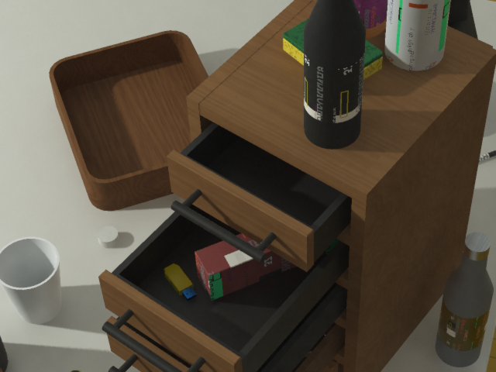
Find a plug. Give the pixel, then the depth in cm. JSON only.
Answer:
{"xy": [180, 281], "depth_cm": 127.2}

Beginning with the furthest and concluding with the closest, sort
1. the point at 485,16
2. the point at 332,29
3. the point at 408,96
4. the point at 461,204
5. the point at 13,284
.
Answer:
the point at 485,16, the point at 13,284, the point at 461,204, the point at 408,96, the point at 332,29

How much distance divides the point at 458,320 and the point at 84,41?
860 mm

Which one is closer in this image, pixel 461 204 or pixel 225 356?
pixel 225 356

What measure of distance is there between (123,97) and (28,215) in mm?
272

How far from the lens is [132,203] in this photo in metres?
1.699

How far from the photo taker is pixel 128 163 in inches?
69.06

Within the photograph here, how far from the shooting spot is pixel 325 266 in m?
1.230

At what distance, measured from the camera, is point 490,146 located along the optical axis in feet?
5.751

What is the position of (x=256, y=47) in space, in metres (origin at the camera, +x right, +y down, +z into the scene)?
(0.010, -0.157, 1.297)

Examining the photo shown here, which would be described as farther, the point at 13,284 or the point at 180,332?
the point at 13,284

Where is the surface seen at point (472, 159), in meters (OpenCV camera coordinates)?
(0.274, -0.033, 1.392)

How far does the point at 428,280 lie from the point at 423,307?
55 mm

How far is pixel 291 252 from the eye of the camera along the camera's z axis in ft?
3.875

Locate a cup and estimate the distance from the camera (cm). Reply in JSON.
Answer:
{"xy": [30, 270], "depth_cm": 158.1}

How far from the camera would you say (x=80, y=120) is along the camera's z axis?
1.819 metres

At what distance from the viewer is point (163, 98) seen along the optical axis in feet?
6.048

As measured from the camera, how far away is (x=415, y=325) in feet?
5.036

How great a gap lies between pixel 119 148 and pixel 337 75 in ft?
2.384
